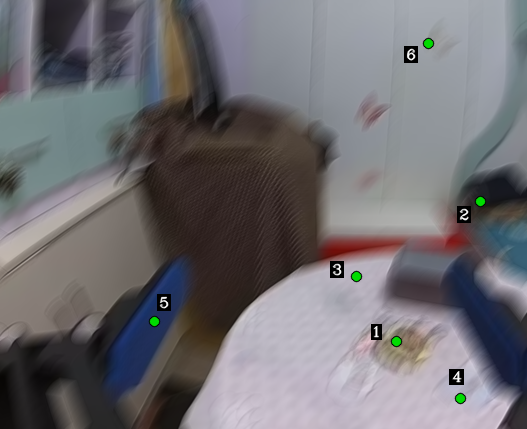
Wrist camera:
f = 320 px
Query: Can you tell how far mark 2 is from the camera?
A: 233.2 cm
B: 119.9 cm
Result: B: 119.9 cm
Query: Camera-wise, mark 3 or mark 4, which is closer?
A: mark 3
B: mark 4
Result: B: mark 4
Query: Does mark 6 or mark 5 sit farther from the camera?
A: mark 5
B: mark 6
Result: B: mark 6
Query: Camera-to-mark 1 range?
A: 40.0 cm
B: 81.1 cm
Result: A: 40.0 cm
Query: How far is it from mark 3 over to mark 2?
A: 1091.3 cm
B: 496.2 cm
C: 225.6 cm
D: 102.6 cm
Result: D: 102.6 cm
